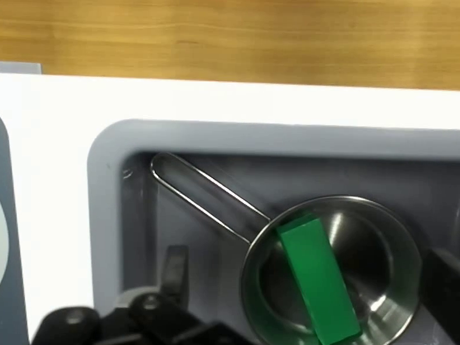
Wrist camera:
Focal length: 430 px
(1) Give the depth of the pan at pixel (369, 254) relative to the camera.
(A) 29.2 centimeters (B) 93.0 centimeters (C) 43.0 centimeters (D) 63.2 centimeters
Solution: (A) 29.2 centimeters
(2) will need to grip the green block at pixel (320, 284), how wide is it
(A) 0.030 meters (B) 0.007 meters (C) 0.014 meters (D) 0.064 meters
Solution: (A) 0.030 meters
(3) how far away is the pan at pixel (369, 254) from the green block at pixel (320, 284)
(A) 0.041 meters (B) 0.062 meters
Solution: (A) 0.041 meters
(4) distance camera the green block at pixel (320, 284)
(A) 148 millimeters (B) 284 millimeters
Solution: (B) 284 millimeters
